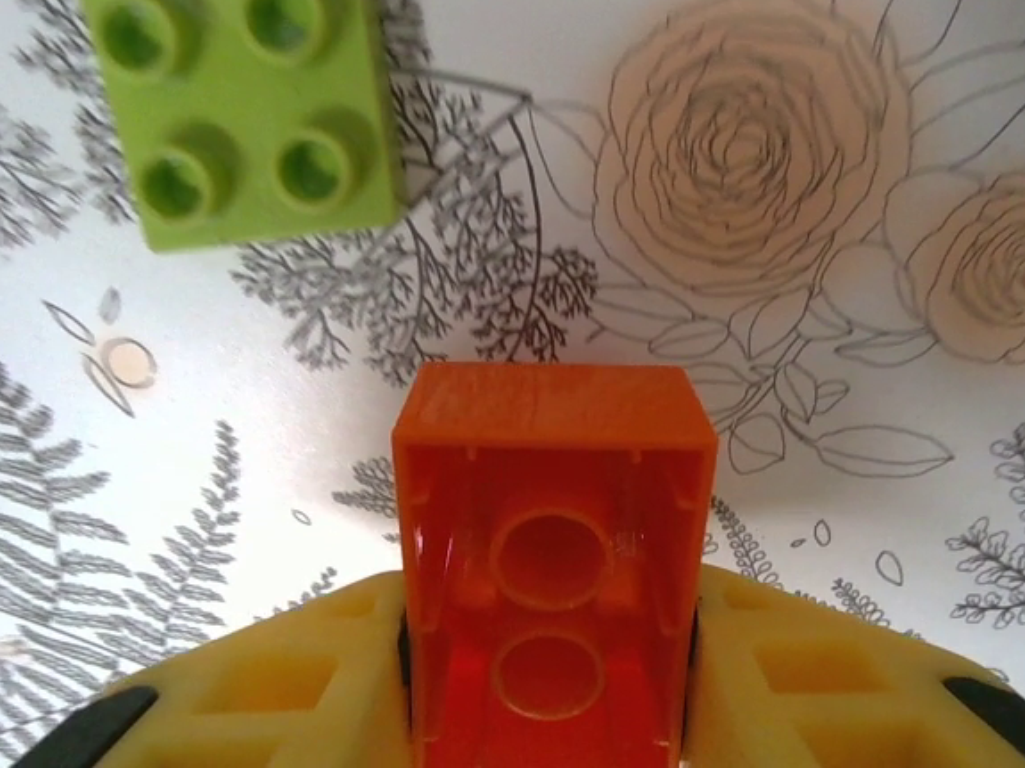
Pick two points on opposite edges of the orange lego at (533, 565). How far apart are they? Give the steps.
Actual size: about 3.0 cm
Opposite edges: (405, 565), (697, 565)
Size in the image = 697 - 405 = 292 px
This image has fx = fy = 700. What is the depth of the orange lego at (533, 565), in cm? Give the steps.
Distance = focal length * actual size / size in the image = 700 * 3.0 / 292 = 7.2 cm
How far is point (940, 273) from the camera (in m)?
0.095
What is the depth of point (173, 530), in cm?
10.7
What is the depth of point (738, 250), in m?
0.094
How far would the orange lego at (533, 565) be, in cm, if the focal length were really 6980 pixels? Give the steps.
Distance = focal length * actual size / size in the image = 6980 * 3.0 / 292 = 71.7 cm
